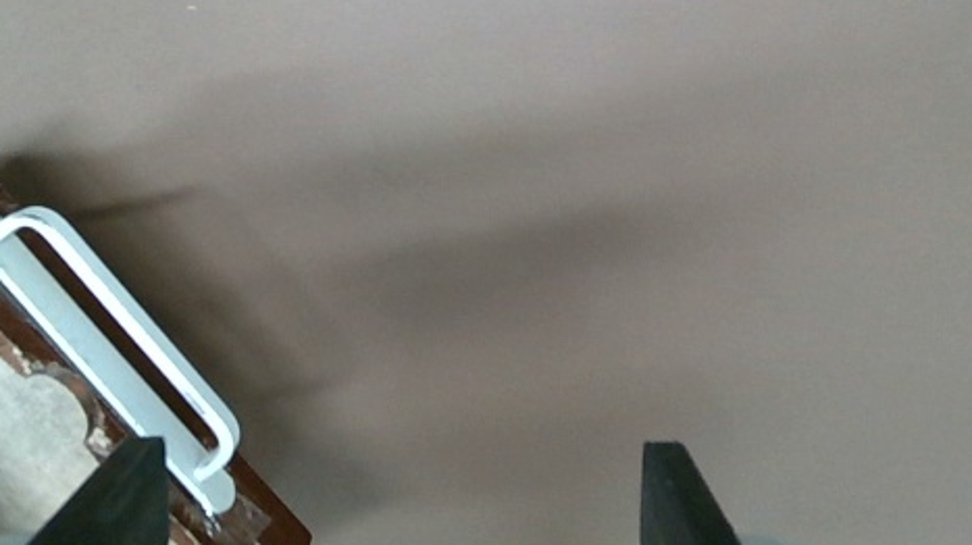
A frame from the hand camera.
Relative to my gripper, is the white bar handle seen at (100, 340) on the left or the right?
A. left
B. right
A

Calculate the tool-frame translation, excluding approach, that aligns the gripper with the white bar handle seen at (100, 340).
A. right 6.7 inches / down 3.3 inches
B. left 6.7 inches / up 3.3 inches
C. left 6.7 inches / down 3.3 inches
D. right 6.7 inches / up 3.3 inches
C

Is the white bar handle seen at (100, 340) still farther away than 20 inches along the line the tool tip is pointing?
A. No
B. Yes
A

